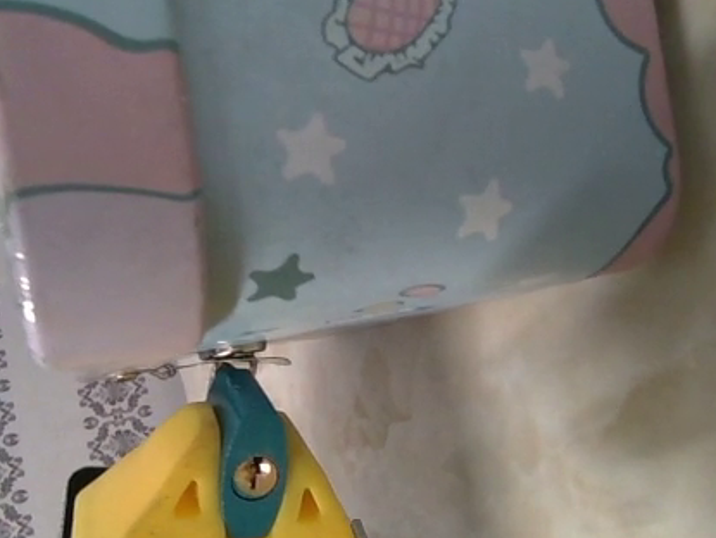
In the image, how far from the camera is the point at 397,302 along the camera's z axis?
8.5 cm

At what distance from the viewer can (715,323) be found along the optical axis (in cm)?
8.8

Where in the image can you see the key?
(358, 525)

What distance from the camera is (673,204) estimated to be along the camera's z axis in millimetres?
85

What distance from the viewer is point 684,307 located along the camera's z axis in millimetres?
93

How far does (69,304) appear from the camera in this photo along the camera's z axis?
0.227 feet

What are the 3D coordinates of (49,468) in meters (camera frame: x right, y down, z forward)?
(-0.319, 0.207, 0.700)

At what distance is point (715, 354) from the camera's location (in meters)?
0.09

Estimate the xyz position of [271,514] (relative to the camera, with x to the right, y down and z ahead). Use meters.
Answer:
(-0.015, 0.044, 0.118)

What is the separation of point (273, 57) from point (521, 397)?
3.48 inches

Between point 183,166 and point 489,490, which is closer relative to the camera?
point 183,166

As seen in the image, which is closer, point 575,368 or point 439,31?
point 439,31

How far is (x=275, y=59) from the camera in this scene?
0.07 m

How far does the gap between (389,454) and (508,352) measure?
83mm

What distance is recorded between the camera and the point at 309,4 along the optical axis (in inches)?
2.85

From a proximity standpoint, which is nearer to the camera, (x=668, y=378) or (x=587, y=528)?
(x=668, y=378)

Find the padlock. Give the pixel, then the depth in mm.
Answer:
(252,468), 118 mm

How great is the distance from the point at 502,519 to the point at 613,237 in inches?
3.40

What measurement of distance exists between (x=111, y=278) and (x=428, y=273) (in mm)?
35
